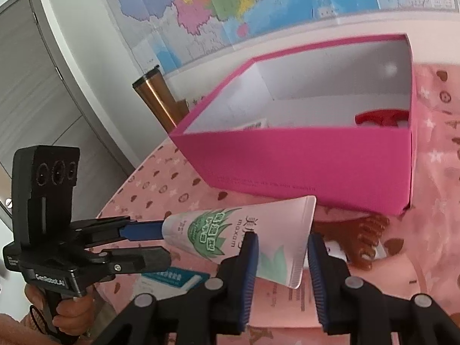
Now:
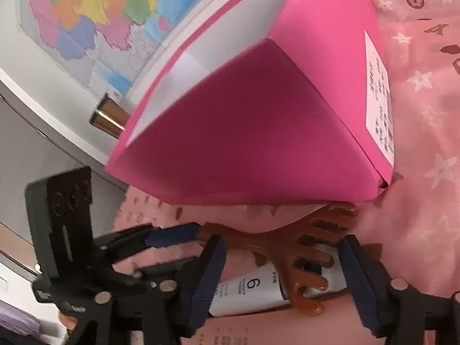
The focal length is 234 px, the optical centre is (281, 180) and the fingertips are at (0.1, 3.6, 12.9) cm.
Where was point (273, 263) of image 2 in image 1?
[338, 242]
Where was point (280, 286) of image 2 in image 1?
[344, 253]
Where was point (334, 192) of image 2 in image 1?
[372, 205]
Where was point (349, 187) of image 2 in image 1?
[385, 206]
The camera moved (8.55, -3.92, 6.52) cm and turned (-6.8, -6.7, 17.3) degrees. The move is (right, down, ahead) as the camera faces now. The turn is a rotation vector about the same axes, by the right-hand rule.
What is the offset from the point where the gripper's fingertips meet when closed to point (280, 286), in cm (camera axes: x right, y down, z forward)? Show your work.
In image 1: (344, 253)
Lens distortion: too large to triangulate
Estimated depth ≈ 11.6 cm
Right of the camera ≈ 0.0 cm
Down from the camera ≈ 5.7 cm
Offset = (right, down, depth) - fingertips = (0.0, 5.7, 11.6) - (0.1, 3.6, 12.9) = (-0.1, 2.1, -1.3) cm
Is that point where the fingertips would close? maybe
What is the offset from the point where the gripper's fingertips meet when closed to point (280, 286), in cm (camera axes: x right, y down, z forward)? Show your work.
In image 1: (344, 253)
Lens distortion: too large to triangulate
Estimated depth ≈ 11.6 cm
Right of the camera ≈ -0.1 cm
Down from the camera ≈ 5.7 cm
Offset = (right, down, depth) - fingertips = (-0.1, 5.7, 11.6) - (0.1, 3.6, 12.9) = (-0.2, 2.1, -1.3) cm
Is that point where the fingertips would close? maybe
